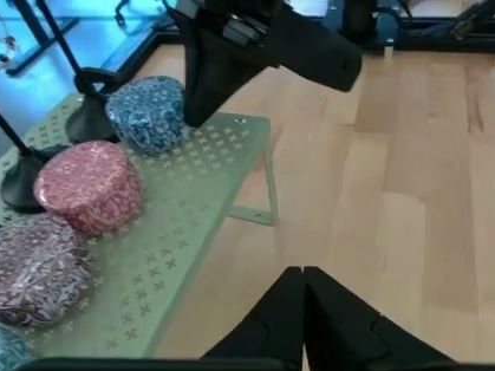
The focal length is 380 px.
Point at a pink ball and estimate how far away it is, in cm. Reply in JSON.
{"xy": [89, 187], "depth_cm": 23.7}
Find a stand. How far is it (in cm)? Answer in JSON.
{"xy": [18, 196], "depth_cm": 28.7}
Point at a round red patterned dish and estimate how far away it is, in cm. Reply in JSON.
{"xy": [26, 273], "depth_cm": 20.3}
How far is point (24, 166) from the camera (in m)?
0.286
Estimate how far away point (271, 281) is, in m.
0.382
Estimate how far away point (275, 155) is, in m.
0.496
